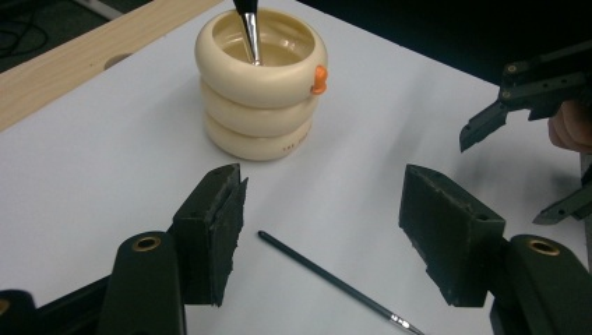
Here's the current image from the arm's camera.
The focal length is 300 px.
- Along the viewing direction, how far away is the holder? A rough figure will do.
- 205 millimetres
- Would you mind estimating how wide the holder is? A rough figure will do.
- 98 millimetres
